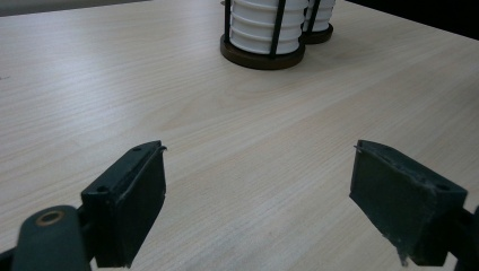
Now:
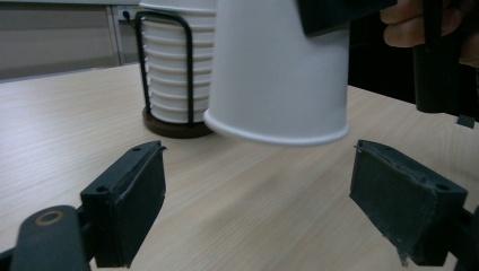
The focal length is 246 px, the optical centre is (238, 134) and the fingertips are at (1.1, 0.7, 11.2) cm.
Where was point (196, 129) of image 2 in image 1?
[277, 61]
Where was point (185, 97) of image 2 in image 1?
[272, 25]
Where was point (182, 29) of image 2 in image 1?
out of view
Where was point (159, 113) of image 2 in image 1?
[239, 41]
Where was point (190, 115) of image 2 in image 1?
[273, 46]
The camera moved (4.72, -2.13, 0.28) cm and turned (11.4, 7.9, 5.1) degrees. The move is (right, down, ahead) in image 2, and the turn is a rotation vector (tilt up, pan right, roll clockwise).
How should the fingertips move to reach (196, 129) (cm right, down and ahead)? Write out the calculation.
In image 1: (277, 61)
Lens distortion: small
With the camera's turn undone = (277, 61) rotated by (-11.4, -7.9, -5.1) degrees = (238, 111)
Shift in x = 238 - 196 = 42 px
Pixels from centre = 238 - 238 = 0 px
Depth = (focal length * move right - pixels from centre * move ahead) / shift = (246 * 4.72 - 0 * 0.28) / 42 = (1161.12 - 0) / 42 = 1161.12 / 42 = 27.6 cm
Right of the camera = (x - centre x) * depth / focal length = (196 - 238) * 27.6 / 246 = -4.7 cm
Down from the camera = (y - centre y) * depth / focal length = (129 - 134) * 27.6 / 246 = -0.6 cm
Offset = (right, down, depth) - fingertips = (-4.7, -0.6, 27.6) - (1.1, 0.7, 11.2) = (-5.8, -1.3, 16.4) cm
Between the fingers? no
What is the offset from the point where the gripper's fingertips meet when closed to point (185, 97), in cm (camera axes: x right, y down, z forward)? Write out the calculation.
In image 1: (272, 25)
Lens distortion: small
With the camera's turn undone = (272, 25) rotated by (-11.4, -7.9, -5.1) degrees = (230, 79)
Shift in x = 230 - 185 = 45 px
Pixels from centre = 230 - 238 = -8 px
Depth = (focal length * move right - pixels from centre * move ahead) / shift = (246 * 4.72 - (-8) * 0.28) / 45 = (1161.12 - (-2.24)) / 45 = 1163.36 / 45 = 25.9 cm
Right of the camera = (x - centre x) * depth / focal length = (185 - 238) * 25.9 / 246 = -5.6 cm
Down from the camera = (y - centre y) * depth / focal length = (97 - 134) * 25.9 / 246 = -3.9 cm
Offset = (right, down, depth) - fingertips = (-5.6, -3.9, 25.9) - (1.1, 0.7, 11.2) = (-6.7, -4.6, 14.7) cm
Between the fingers? no
